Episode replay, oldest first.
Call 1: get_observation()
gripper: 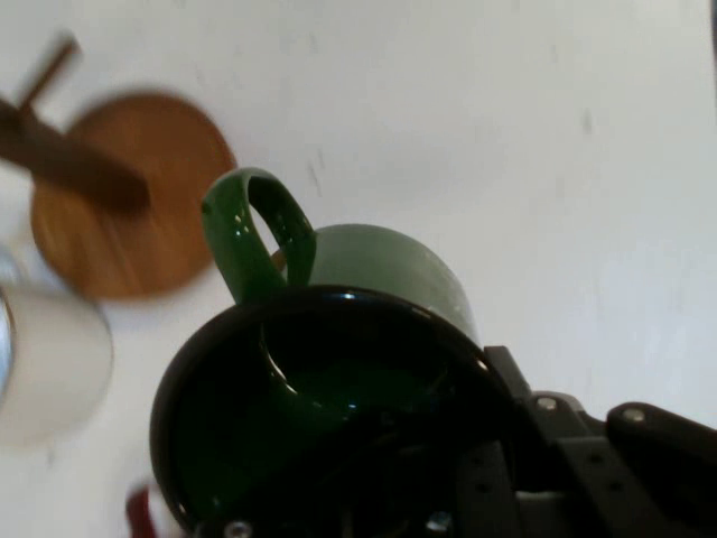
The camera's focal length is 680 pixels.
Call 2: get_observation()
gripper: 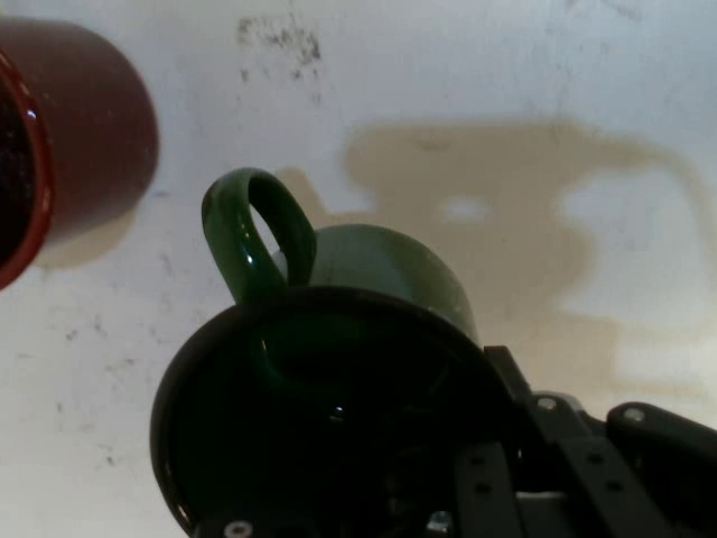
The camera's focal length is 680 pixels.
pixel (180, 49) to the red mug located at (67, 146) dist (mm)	74
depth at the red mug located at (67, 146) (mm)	226
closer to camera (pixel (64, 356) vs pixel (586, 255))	pixel (586, 255)
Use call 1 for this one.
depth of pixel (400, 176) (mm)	415
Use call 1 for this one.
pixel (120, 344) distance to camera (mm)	441
